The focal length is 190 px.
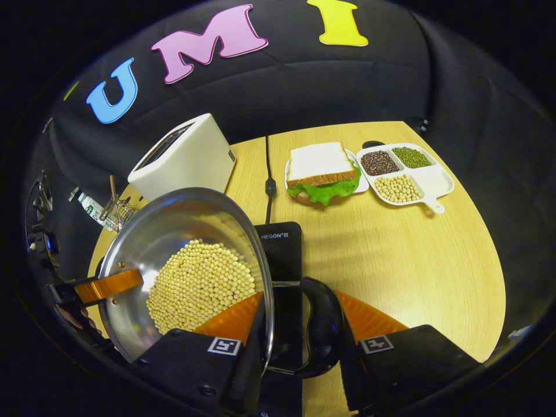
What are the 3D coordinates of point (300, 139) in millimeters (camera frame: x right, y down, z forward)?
(55, -206, 463)

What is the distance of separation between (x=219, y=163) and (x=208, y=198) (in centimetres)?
22.8

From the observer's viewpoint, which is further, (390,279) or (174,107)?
(174,107)

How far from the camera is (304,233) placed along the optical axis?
0.272m

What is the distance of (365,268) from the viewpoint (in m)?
0.207

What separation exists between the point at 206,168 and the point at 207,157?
0.029 metres

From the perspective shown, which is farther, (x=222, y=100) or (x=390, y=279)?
(x=222, y=100)

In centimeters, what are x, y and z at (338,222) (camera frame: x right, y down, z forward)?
(8.8, 2.3, 26.5)

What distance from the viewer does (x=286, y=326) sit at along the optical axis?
0.489 feet

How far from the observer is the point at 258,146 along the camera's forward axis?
49.9 cm

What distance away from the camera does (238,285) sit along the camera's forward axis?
0.614 feet

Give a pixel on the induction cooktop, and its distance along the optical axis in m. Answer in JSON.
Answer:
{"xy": [282, 246], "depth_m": 0.214}

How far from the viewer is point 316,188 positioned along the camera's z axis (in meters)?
0.274

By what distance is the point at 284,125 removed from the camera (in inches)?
24.92

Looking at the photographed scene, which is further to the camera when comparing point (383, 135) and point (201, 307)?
point (383, 135)

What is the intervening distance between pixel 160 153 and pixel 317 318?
0.363 metres

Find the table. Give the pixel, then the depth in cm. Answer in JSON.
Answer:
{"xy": [419, 260], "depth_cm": 18.2}

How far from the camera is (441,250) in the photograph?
176 millimetres

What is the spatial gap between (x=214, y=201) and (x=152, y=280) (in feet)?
0.633
